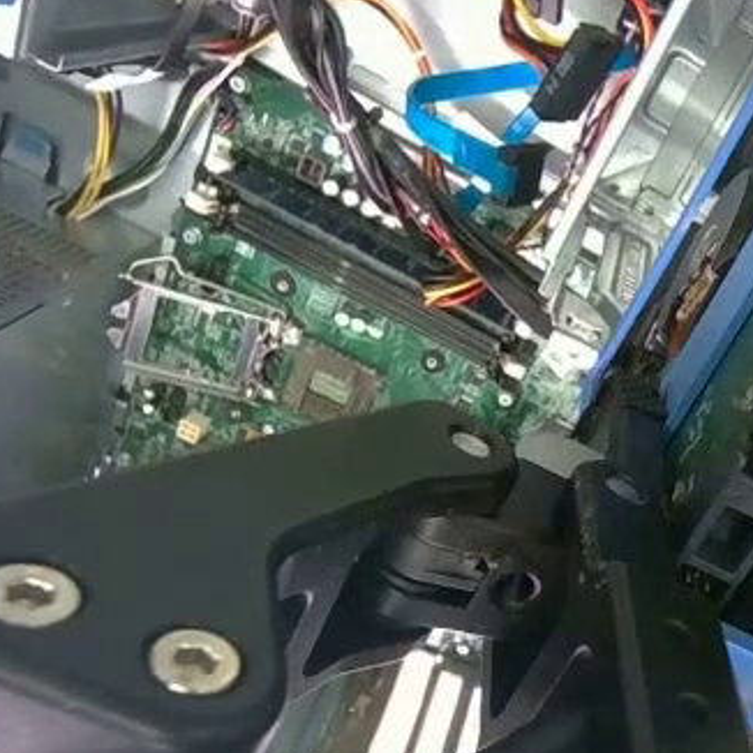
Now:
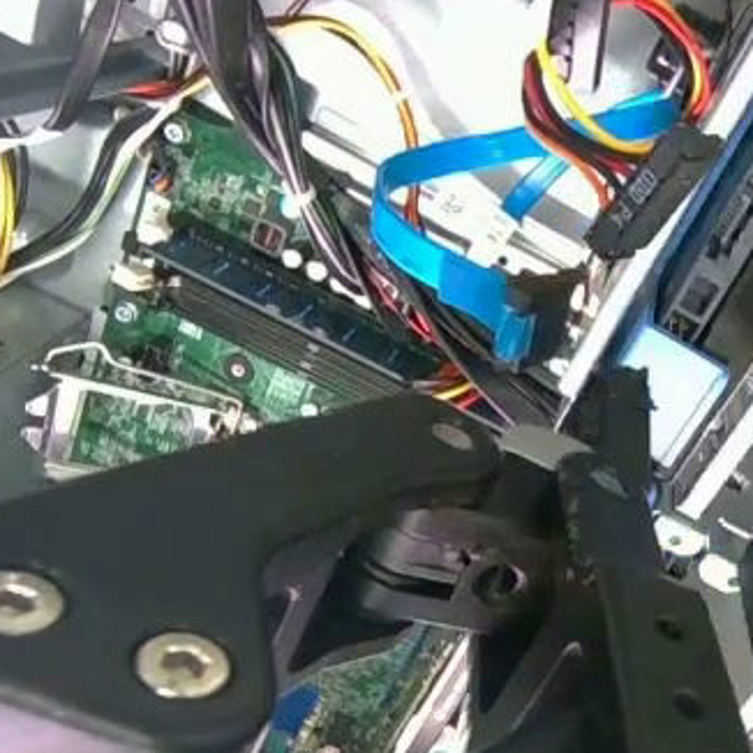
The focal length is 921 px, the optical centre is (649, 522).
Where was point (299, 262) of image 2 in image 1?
[336, 191]
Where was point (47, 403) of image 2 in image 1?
[128, 307]
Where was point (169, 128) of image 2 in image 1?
[234, 80]
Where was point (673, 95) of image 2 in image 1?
[630, 43]
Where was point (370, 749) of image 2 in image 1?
hidden
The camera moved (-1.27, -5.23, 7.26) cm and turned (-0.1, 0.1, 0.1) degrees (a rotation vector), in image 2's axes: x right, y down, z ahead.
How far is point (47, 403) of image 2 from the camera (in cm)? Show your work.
Same point in image 1: (128, 307)
Lens distortion: too large to triangulate
Depth by eye ≈ 33.0 cm
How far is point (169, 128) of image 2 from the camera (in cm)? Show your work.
Same point in image 1: (234, 80)
Lens distortion: small
With the camera's turn undone = (234, 80) rotated by (0.1, -0.1, -0.1) degrees = (231, 78)
Parallax in x = 231 − 169 = 62 px
Pixels from centre = 231 − 649 = -418 px
Depth = (focal length × move right − pixels from centre × move ahead) ÷ parallax = (921 × (-1.27) − (-418) × 7.26) ÷ 62 = (-1169.67 − (-3034.68)) ÷ 62 = 1865.01 ÷ 62 = 30.1 cm
